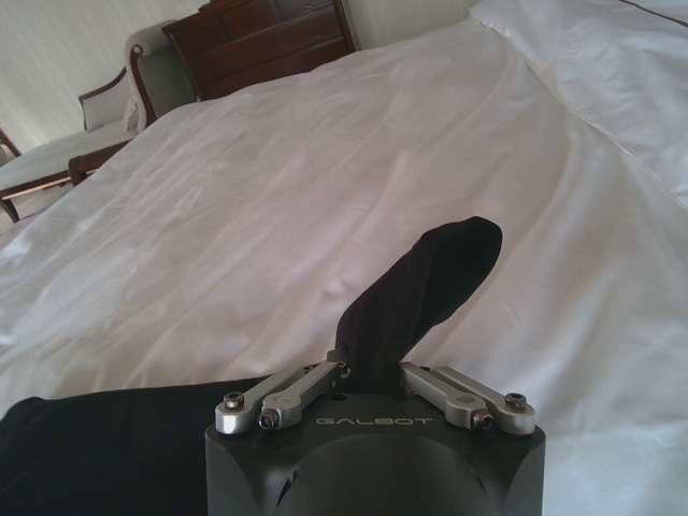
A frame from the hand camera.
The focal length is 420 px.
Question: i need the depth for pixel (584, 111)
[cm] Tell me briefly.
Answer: Pixel (584, 111) sits 57.5 cm from the camera.

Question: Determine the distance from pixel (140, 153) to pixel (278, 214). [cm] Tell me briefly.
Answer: As the crow flies, pixel (140, 153) to pixel (278, 214) is 78.9 cm.

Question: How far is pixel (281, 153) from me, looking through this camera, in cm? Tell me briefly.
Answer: Relative to the camera, pixel (281, 153) sits at a depth of 82.2 cm.

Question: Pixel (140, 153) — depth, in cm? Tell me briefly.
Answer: The camera sees pixel (140, 153) at a depth of 120.0 cm.

